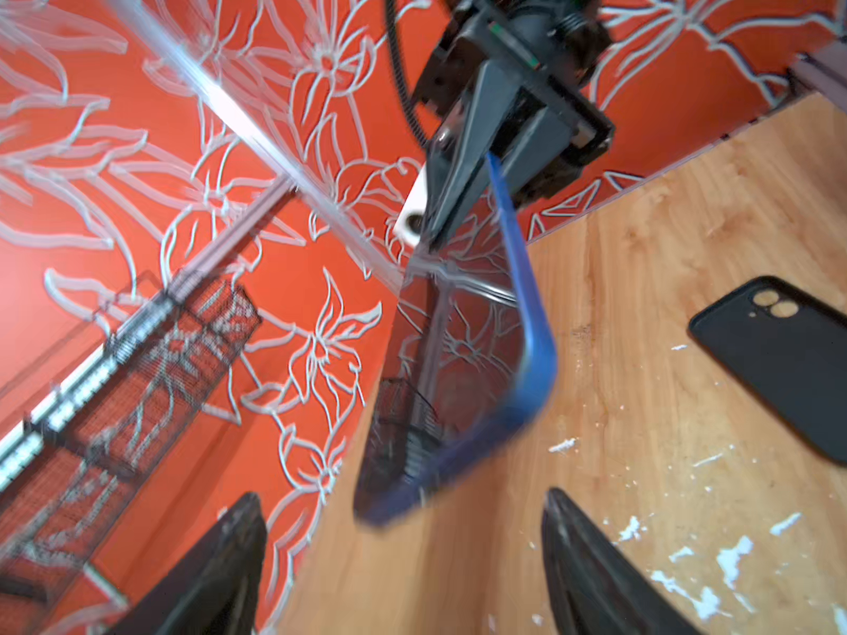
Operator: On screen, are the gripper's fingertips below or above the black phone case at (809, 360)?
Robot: Below.
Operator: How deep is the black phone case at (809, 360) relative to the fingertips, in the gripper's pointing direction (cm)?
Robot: 14.9 cm.
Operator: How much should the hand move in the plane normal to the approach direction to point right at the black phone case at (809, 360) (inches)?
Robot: Right: 11.9 in; down: 2.4 in.
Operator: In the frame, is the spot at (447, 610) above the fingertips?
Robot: No.
